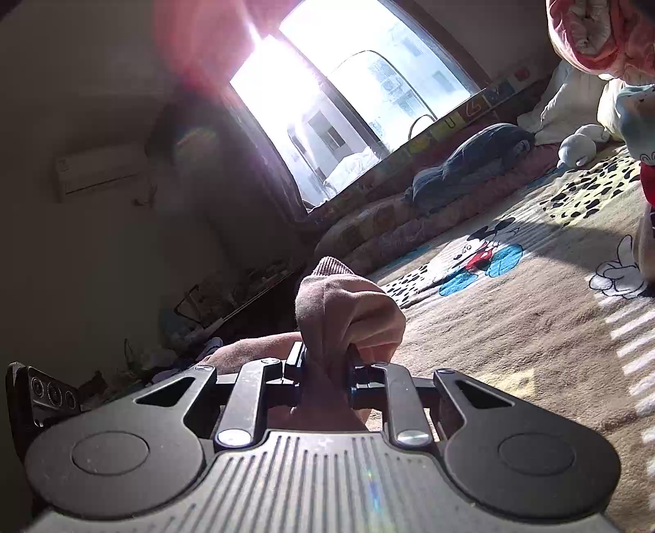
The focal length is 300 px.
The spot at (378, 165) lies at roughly 60.8 in from the camera.
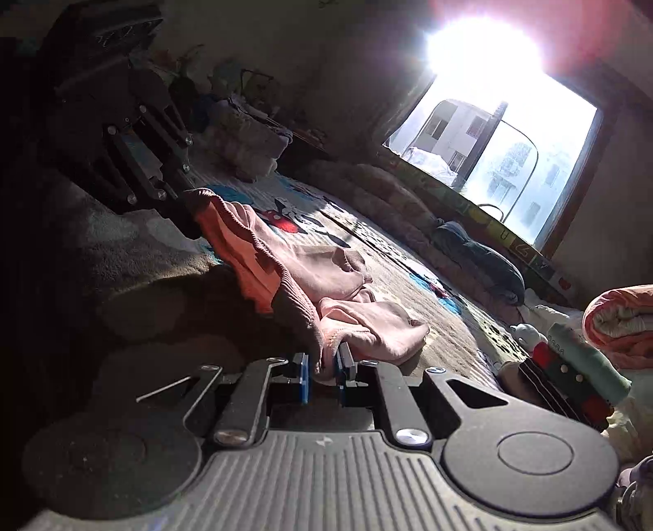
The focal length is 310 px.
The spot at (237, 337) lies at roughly 8.9 in from the camera.
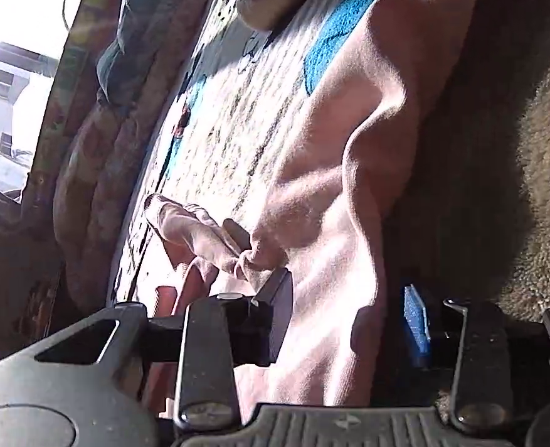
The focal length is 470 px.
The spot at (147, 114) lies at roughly 50.1 in from the camera.
